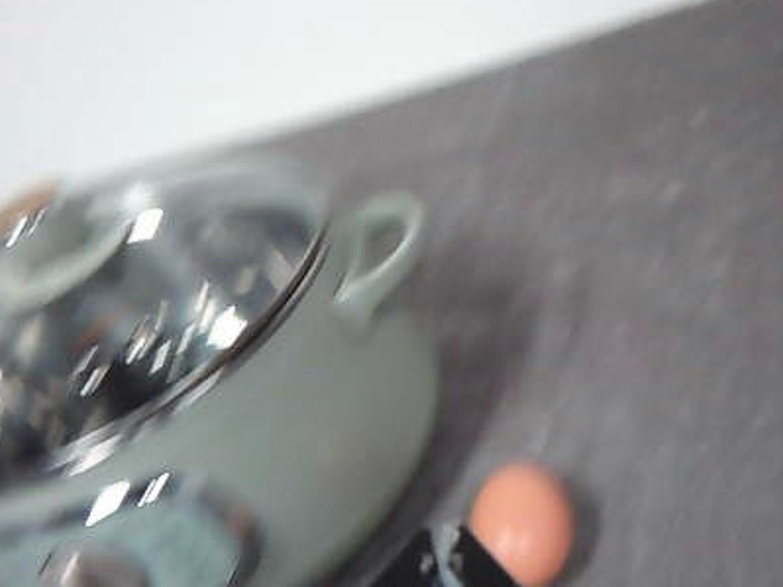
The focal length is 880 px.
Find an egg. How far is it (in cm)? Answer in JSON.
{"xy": [521, 523], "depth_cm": 35.8}
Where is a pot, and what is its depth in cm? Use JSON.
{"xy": [224, 462], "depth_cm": 34.4}
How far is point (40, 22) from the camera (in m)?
0.86
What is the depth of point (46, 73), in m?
0.90
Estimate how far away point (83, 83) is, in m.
0.90
